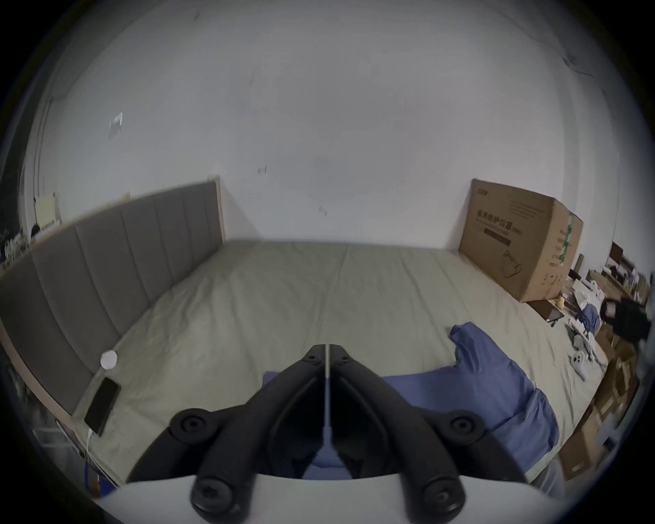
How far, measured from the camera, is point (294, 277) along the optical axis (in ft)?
2.288

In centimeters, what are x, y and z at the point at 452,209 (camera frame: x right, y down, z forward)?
(78.4, -33.6, 102.5)

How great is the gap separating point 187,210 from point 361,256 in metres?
0.811

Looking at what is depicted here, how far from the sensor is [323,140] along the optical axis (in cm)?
86.4

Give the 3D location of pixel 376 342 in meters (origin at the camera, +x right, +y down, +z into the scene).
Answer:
(0.120, 0.194, 0.440)

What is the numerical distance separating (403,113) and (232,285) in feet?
3.811

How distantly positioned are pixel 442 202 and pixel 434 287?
2.072ft

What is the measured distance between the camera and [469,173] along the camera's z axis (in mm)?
917

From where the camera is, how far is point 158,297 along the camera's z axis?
1.653ft

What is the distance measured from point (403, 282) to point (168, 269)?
2.944 ft

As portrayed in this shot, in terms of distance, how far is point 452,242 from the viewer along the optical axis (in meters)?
1.122

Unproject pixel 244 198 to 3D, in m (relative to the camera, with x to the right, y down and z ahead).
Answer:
(-0.462, -0.361, 0.981)

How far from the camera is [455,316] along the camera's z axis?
52.2 centimetres

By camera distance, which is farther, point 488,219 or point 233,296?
point 488,219

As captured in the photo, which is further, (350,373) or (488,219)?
(488,219)

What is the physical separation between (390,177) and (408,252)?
1.384 ft

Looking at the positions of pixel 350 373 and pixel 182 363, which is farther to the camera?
pixel 182 363

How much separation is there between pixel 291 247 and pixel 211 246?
426 millimetres

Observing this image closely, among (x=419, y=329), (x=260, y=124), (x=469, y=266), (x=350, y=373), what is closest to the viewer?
(x=350, y=373)

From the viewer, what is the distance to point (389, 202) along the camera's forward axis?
1.013 meters

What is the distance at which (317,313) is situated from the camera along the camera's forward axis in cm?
52.9

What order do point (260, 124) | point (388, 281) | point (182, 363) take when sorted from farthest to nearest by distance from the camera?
point (260, 124)
point (388, 281)
point (182, 363)

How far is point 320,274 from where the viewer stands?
2.412ft
